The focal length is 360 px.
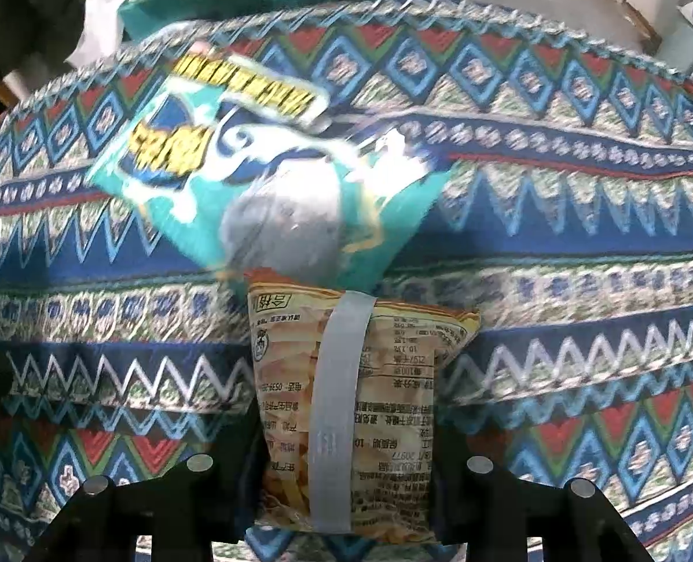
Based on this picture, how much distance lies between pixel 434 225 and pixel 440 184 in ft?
0.060

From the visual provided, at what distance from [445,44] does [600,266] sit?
143 millimetres

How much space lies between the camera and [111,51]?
0.251 meters

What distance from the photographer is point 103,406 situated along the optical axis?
133 mm

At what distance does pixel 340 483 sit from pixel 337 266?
87 mm

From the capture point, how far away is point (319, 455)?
71 mm

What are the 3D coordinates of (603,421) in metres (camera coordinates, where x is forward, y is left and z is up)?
(0.127, -0.122, -0.063)

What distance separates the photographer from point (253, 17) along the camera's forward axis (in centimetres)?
16.6

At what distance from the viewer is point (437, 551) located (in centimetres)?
11.3

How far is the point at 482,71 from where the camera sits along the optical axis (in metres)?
0.162

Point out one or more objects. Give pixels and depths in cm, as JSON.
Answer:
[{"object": "patterned tablecloth", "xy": [616, 281], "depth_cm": 14.3}, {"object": "teal snack bag", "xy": [239, 166], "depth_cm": 13.9}, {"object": "yellow snack bag", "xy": [384, 385], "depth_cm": 7.7}]

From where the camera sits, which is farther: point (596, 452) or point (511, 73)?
point (511, 73)

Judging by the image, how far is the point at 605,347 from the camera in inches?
5.33

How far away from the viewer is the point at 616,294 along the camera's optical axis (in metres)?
0.142

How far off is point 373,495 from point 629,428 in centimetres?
14.5

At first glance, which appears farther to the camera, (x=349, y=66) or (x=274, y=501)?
(x=349, y=66)

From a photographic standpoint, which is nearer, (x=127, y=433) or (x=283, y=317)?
(x=283, y=317)

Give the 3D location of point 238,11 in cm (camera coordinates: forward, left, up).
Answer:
(26.4, 10.2, 26.5)
